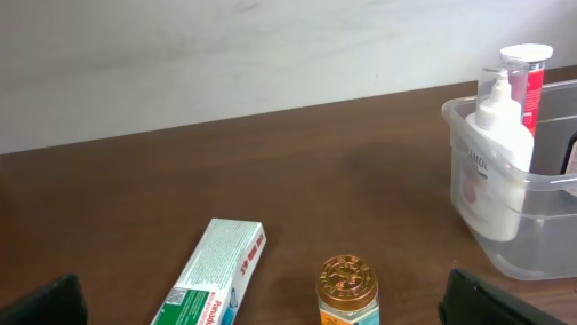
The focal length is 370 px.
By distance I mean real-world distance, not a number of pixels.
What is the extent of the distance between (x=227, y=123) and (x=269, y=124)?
7.6cm

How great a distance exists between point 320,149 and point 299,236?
0.544 ft

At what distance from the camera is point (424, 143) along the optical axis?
472 mm

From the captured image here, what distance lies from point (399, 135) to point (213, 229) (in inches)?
11.20

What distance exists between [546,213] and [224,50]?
1.555 feet

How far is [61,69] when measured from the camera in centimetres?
58.3

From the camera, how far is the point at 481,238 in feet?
1.013

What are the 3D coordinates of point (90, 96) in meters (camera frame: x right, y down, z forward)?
(-0.335, -0.111, 0.607)

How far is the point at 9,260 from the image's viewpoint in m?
0.388

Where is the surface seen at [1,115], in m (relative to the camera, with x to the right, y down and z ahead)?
(-0.504, -0.083, 0.618)

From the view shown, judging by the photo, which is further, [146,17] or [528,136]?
[146,17]

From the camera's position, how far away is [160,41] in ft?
1.862

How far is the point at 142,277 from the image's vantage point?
33.9cm

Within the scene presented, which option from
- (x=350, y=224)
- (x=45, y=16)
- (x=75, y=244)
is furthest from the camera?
(x=45, y=16)

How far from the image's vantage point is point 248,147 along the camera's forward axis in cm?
53.2

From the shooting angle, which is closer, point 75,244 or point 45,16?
point 75,244

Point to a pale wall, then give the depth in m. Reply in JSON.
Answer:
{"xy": [242, 32], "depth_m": 0.566}

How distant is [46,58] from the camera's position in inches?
22.61

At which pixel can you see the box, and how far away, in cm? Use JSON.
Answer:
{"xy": [211, 288], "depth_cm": 27.8}
